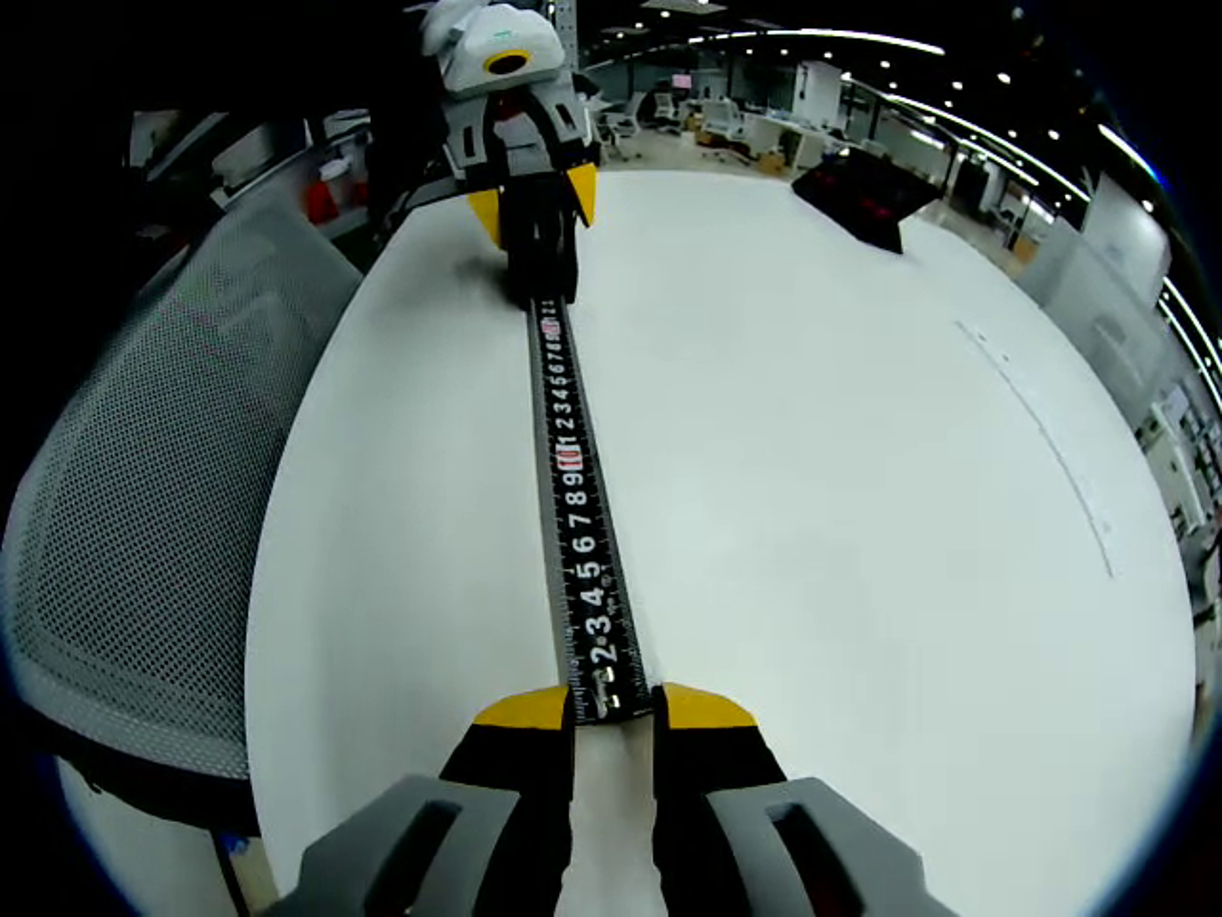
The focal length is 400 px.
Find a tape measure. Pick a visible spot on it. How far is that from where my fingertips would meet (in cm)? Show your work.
Where the fingertips would meet: at (629, 669), depth ≈ 12.5 cm
Tape measure: at (596, 631), depth ≈ 13.1 cm
Forward = object depth - fingertip depth = 13.1 - 12.5 = 0.6 cm
Right of the fingertips ≈ -1.1 cm
Down from the fingertips ≈ -1.2 cm
Straight-line distance = √(forward² + right² + down²) = √(0.6² + (-1.1)² + (-1.2)²) = 1.7 cm
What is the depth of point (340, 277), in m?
0.301
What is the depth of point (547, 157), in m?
0.213
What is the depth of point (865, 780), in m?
0.099
